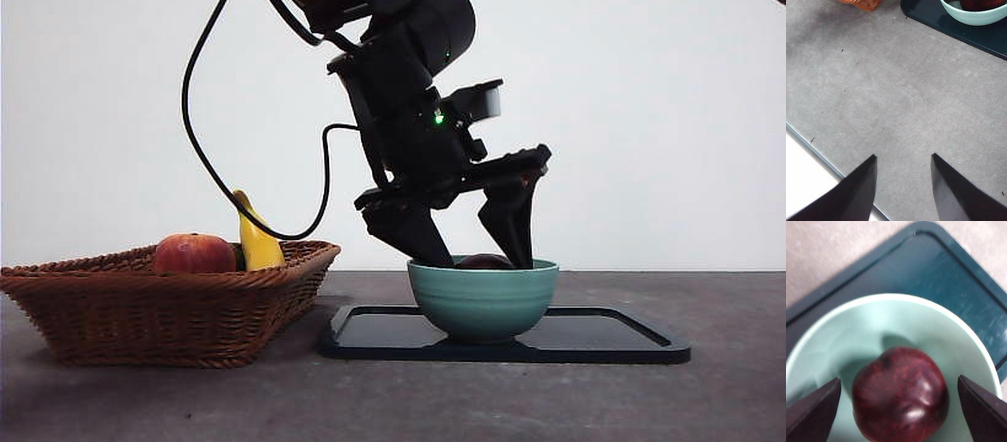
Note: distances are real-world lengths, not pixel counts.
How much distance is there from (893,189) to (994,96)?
0.571ft

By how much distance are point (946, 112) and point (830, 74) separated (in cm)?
20.5

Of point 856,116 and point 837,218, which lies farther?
point 856,116

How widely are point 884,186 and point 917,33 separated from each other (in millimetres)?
231

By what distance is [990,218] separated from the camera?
67 mm

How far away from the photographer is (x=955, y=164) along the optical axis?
0.276 meters

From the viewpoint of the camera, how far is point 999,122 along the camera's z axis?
274 millimetres

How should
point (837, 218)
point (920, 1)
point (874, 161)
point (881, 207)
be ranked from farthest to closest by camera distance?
point (920, 1) → point (881, 207) → point (874, 161) → point (837, 218)

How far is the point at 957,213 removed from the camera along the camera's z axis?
0.079 m

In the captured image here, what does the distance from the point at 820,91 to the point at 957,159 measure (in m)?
0.241

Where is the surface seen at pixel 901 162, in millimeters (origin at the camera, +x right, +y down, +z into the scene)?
(7, 68, 298)

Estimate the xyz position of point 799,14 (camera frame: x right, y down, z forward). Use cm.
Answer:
(-19.2, -19.0, 45.3)

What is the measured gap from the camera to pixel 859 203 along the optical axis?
0.090 meters

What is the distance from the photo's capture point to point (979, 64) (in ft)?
1.000

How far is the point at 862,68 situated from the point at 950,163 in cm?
20.0

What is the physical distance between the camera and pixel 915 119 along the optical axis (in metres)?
0.310

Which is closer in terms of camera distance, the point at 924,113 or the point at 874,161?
the point at 874,161

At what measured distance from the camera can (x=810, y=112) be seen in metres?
0.372

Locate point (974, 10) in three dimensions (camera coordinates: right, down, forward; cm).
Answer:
(10.8, -13.8, 31.1)

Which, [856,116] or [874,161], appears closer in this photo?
[874,161]

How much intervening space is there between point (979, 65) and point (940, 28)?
0.276ft

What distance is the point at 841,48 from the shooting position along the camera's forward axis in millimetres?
392

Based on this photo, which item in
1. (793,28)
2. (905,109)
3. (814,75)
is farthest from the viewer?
(793,28)
